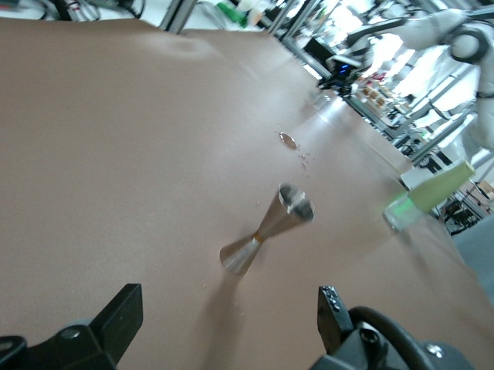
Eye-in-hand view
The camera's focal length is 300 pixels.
- how much left or right till im lined up with the jigger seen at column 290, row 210
In centimeters, please. Tell me briefly.
- Close to 5.0 cm right.
- Project the fingertip-to-jigger vector onto the approach axis: how long is it in centimeters? Tell me briefly.
- The jigger: 12.7 cm.
- In the gripper's frame of reference, is the jigger up or down from the jaws' axis, and how much in centimeters? Tell me briefly.
- Just 3.0 cm up.
